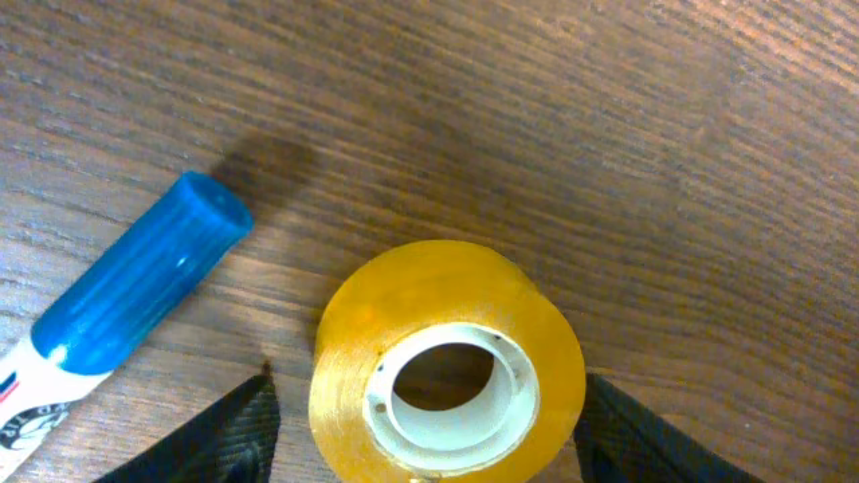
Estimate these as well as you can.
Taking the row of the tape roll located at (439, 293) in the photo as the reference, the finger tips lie below it.
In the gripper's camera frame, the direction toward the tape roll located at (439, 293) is up.
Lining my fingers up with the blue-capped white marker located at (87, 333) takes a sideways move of 0.056 metres to the left.
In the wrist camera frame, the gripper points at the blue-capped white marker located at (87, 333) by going up.
